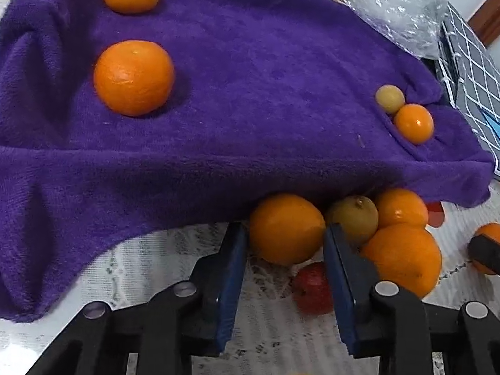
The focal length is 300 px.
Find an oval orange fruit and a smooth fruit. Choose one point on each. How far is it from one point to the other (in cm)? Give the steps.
Oval orange fruit: at (397, 204), depth: about 15.6 cm
Smooth fruit: at (287, 227), depth: about 11.7 cm
Gap across the image: about 6.0 cm
Depth gap = 15.6 - 11.7 = 3.9 cm
Total distance = sqrt(gap across the image^2 + depth gap^2) = sqrt(6.0^2 + 3.9^2) = 7.2 cm
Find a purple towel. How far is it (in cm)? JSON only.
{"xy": [270, 106], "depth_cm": 19.0}
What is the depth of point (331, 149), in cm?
19.1
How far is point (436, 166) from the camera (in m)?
0.177
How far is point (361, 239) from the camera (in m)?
0.142
